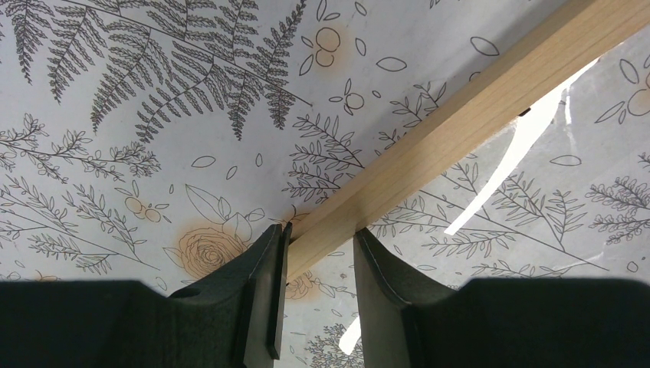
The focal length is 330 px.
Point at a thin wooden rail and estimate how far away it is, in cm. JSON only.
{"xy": [589, 24], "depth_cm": 9.7}
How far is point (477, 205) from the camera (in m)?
0.144
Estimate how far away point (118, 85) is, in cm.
13.5
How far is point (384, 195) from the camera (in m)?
0.135
